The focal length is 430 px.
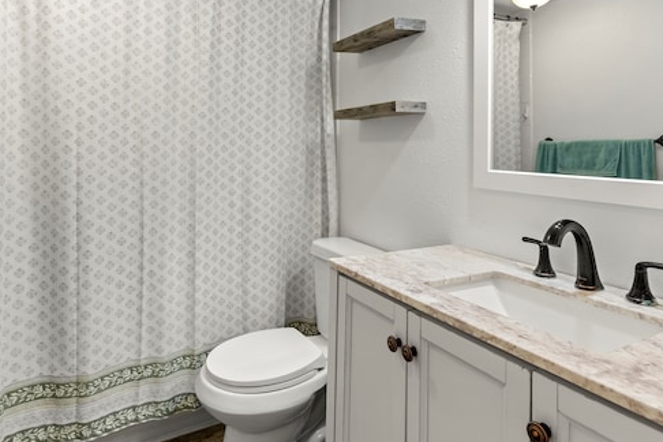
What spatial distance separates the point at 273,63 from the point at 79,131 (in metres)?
0.93

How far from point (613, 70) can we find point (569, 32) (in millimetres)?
171

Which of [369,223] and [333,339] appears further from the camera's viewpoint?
[369,223]

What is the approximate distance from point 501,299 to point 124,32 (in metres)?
1.76

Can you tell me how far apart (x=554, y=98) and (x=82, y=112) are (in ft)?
5.60

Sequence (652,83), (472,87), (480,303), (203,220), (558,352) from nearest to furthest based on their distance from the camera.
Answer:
(558,352) < (652,83) < (480,303) < (472,87) < (203,220)

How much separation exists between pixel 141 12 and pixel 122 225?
2.99 ft

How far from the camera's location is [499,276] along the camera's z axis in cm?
124

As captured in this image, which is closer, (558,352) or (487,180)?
(558,352)

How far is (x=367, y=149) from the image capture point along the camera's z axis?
6.77 feet

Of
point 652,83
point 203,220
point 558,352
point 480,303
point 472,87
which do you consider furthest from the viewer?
point 203,220

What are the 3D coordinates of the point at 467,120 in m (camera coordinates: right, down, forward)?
(0.47, -0.35, 1.51)

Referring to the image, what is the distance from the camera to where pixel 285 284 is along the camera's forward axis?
7.21 feet

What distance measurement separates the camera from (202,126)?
6.29ft

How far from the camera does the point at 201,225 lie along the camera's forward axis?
1944mm

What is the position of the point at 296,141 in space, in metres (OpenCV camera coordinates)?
(-0.18, -0.41, 2.17)

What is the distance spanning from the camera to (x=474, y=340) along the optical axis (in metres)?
0.86

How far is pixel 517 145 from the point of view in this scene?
1349 millimetres

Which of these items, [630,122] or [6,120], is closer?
[630,122]

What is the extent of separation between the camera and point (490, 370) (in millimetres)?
820

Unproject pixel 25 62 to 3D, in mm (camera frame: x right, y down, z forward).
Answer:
(-1190, -618, 1594)

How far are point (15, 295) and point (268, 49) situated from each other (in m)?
1.51

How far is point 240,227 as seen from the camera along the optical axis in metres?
2.04
